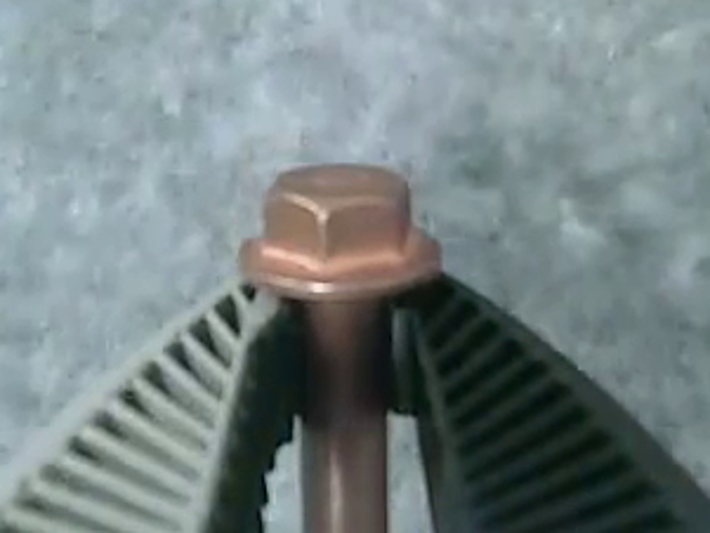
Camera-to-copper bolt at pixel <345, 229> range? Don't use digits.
eleven centimetres
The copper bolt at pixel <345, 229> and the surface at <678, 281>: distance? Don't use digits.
six centimetres
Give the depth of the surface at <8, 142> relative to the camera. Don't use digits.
sixteen centimetres
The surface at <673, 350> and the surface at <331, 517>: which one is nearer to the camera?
the surface at <331, 517>
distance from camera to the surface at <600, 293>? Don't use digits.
fifteen centimetres
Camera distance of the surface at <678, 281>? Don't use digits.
fifteen centimetres
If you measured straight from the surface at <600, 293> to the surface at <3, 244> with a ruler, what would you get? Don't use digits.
nine centimetres
